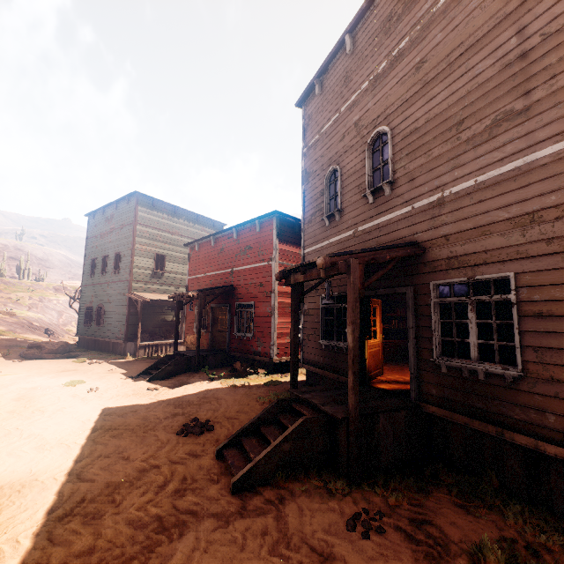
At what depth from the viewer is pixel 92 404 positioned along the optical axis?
27.3 feet

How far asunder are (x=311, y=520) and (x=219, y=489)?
1.49 m

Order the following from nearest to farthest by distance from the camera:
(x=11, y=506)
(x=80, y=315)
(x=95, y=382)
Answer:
1. (x=11, y=506)
2. (x=95, y=382)
3. (x=80, y=315)

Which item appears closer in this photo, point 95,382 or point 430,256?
point 430,256

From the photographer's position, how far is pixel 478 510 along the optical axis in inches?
155

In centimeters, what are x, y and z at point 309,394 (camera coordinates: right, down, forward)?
(60, 241, 606)

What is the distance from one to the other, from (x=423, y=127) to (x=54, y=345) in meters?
22.3

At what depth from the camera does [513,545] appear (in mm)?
3316

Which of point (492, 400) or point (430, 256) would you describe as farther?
point (430, 256)

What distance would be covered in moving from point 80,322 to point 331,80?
2453 centimetres

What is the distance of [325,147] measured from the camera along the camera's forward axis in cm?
949

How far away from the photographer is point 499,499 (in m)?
4.10

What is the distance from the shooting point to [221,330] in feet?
50.1

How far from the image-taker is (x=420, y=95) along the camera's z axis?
6.05m

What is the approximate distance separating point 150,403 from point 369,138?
32.1ft

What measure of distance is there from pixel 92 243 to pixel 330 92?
73.0 ft

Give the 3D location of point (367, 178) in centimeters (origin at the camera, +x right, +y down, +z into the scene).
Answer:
(225, -271, 738)

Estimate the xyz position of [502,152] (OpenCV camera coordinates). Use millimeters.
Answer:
(3544, -2087, 4527)

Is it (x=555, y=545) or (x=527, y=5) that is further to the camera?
(x=527, y=5)

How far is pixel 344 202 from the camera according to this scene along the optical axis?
27.4 ft

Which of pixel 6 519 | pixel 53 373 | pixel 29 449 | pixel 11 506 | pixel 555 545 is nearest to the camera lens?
pixel 555 545

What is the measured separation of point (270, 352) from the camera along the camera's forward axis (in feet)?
38.1

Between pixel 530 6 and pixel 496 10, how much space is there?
0.60 metres
